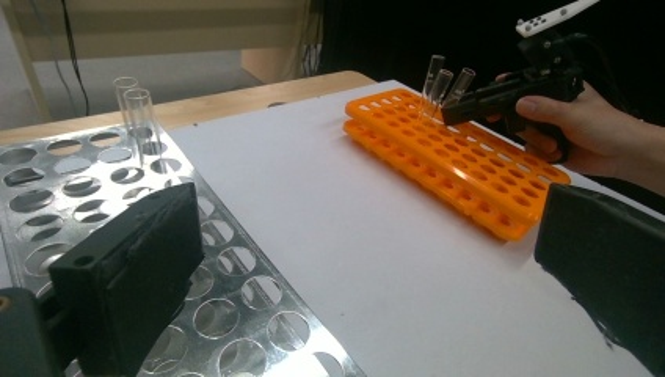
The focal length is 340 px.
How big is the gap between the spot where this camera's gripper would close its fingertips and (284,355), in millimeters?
82

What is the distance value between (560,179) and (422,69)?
1.034 m

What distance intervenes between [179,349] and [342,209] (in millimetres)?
216

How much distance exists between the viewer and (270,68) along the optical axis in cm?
201.2

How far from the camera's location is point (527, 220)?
30.3cm

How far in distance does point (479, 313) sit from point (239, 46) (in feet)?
5.520

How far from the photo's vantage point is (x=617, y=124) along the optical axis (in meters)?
0.329

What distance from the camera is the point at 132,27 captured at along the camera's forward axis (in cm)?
131.7

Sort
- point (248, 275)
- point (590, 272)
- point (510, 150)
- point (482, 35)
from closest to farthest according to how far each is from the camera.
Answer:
point (590, 272)
point (248, 275)
point (510, 150)
point (482, 35)

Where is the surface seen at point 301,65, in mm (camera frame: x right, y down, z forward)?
(-167, -675, 1865)

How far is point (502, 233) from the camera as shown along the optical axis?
12.73 inches

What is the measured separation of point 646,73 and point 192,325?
111.0cm

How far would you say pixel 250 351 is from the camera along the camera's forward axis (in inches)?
5.61

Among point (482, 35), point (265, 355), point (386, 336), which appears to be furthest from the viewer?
point (482, 35)

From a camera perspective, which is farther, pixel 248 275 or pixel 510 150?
pixel 510 150

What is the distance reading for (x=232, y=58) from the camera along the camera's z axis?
2.366 meters

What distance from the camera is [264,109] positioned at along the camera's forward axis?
50.9cm

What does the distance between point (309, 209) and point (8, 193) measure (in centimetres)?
21.1

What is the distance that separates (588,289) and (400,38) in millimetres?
1406

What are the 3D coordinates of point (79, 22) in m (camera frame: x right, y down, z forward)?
(-0.899, -0.588, 1.199)

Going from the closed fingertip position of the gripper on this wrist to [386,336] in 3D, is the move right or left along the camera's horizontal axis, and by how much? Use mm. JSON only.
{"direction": "right", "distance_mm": 28}

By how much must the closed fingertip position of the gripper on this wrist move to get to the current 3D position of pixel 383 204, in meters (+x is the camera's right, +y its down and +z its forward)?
(0.043, 0.015, 0.242)

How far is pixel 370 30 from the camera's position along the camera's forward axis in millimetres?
1420

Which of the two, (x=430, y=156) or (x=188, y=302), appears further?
(x=430, y=156)

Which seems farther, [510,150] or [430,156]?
[510,150]

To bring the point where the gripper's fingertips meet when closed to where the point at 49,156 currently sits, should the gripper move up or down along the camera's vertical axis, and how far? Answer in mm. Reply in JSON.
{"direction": "up", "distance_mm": 22}

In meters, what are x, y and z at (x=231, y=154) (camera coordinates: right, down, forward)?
(-0.110, -0.037, 0.371)
